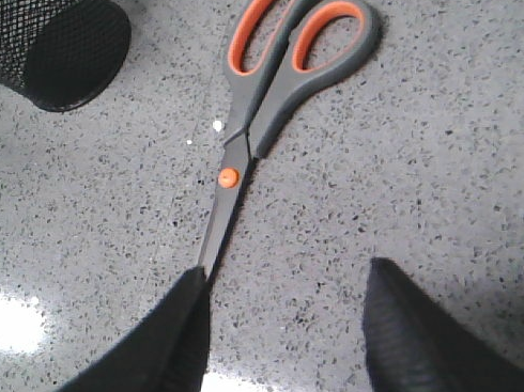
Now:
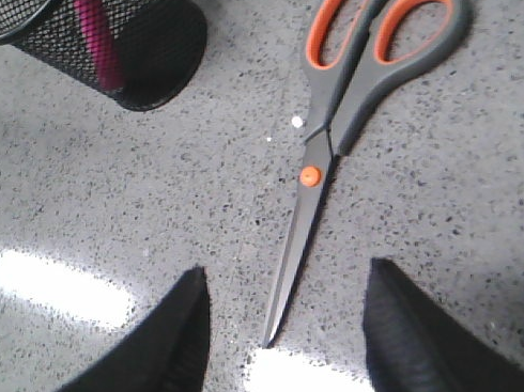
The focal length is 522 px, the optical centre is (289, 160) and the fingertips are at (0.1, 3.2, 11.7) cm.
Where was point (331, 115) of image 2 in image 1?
[250, 119]
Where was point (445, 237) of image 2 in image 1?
[351, 235]
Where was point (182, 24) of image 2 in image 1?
[104, 25]
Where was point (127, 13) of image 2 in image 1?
[47, 11]
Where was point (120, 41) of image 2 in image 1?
[38, 39]
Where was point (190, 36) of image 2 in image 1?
[113, 38]
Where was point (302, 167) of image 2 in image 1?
[220, 169]
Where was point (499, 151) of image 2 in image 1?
[402, 155]
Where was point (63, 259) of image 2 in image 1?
out of view
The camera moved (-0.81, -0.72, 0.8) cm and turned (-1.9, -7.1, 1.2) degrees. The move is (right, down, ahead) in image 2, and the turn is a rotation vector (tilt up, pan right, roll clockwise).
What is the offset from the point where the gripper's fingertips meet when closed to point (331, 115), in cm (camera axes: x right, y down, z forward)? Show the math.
In image 1: (250, 119)
Lens distortion: small
Corrected for the turn = (250, 119) rotated by (1.9, 7.1, -1.2) degrees = (314, 102)
Disparity in x = 314 - 331 = -17 px
Pixels from centre = 314 - 289 = 25 px
Depth = (focal length × move right - pixels from centre × move ahead) / disparity = (522 × (-0.81) - 25 × 0.8) / (-17) = (-422.82 - 20) / (-17) = -442.82 / (-17) = 26.0 cm
Right of the camera = (x - centre x) × depth / focal length = (331 - 289) × 26.0 / 522 = 2.1 cm
Down from the camera = (y - centre y) × depth / focal length = (115 - 160) × 26.0 / 522 = -2.2 cm
Offset = (right, down, depth) - fingertips = (2.1, -2.2, 26.0) - (0.1, 3.2, 11.7) = (2.0, -5.4, 14.3) cm
Is that point where the fingertips would close? no
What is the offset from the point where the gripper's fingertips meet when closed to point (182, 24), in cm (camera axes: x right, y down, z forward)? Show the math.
In image 1: (104, 25)
Lens distortion: small, but there's too little parallax to triangulate reliably
Depth ≈ 31.2 cm
Right of the camera = (x - centre x) × depth / focal length = (182 - 289) × 31.2 / 522 = -6.4 cm
Down from the camera = (y - centre y) × depth / focal length = (24 - 160) × 31.2 / 522 = -8.1 cm
Offset = (right, down, depth) - fingertips = (-6.4, -8.1, 31.2) - (0.1, 3.2, 11.7) = (-6.5, -11.3, 19.5) cm
Is that point where the fingertips would close? no
